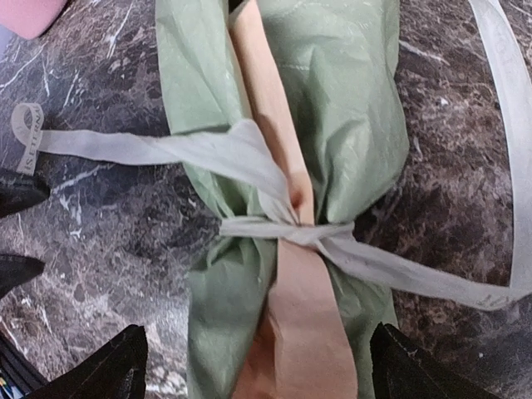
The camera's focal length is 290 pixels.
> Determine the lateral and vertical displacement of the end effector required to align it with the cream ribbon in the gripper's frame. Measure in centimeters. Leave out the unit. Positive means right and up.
[-0.7, +6.2]
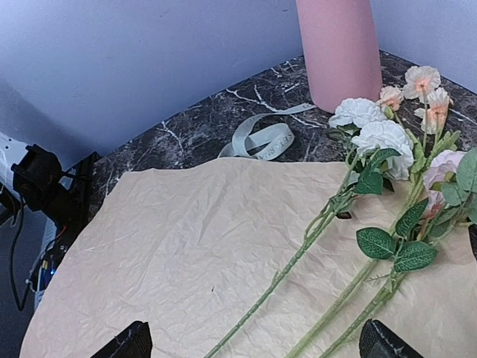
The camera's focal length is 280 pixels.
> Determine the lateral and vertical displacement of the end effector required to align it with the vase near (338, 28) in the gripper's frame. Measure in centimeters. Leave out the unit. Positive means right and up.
[+10.5, +15.1]
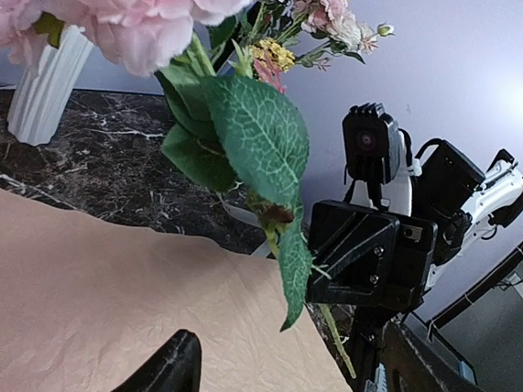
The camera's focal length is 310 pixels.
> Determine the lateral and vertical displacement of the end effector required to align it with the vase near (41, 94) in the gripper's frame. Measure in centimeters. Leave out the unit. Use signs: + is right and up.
[-31.3, +5.9]
